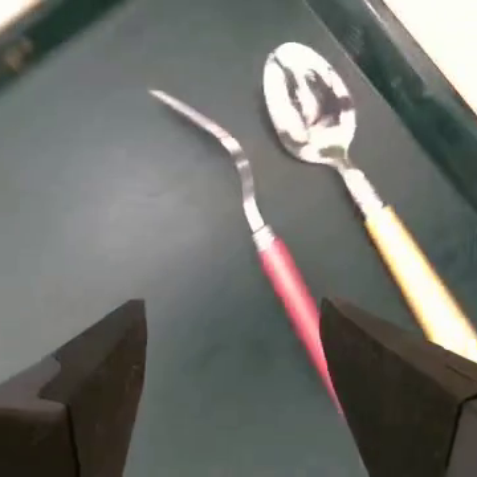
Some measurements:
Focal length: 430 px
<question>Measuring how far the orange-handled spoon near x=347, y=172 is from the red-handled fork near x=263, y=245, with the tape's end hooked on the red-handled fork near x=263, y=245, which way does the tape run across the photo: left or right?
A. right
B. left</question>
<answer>A</answer>
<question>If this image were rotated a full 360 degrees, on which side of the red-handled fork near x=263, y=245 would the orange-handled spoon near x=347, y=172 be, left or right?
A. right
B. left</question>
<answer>A</answer>
